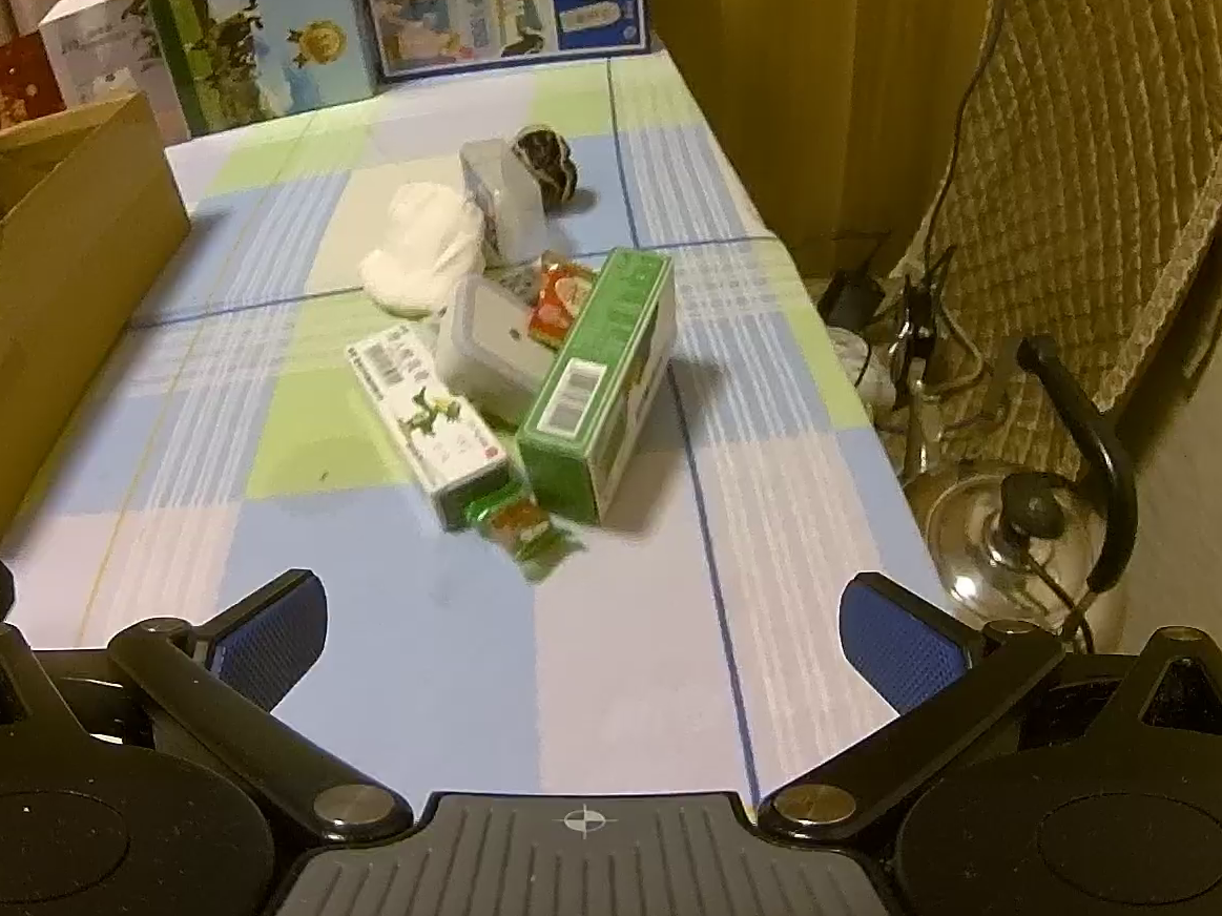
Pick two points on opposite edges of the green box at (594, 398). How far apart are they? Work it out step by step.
Real size ≈ 12.5 cm
Edge pixels: (545, 507), (660, 255)
Size in pixels = √((660 - 545)² + (507 - 255)²) = 277 px
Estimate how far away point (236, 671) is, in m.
0.091
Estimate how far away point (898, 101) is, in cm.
91.9
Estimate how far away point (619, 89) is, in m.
0.684
